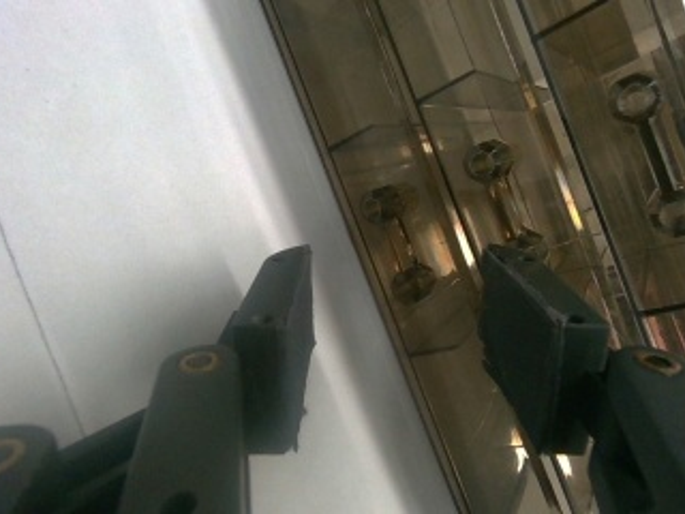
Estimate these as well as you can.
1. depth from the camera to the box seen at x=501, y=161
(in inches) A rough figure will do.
4 inches.
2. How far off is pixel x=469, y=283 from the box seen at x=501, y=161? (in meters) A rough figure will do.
0.03 meters.
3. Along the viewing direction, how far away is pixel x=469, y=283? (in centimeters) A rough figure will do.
12 centimeters.
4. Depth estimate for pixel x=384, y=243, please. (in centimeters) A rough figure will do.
14 centimeters.
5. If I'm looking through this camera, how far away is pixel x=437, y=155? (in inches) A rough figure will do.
5 inches.
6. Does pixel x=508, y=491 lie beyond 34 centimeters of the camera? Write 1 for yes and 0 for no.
0
